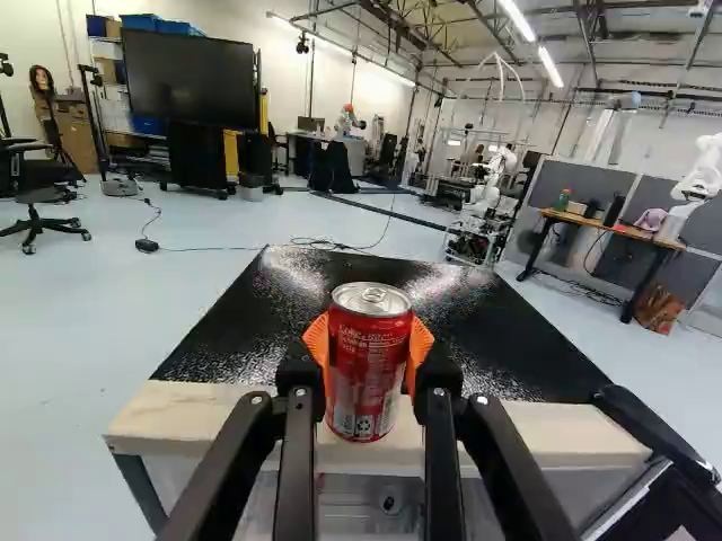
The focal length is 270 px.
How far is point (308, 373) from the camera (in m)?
0.134
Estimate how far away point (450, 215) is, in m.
5.253
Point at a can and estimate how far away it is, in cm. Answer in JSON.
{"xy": [371, 365], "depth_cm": 17.1}
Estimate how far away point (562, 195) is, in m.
2.664
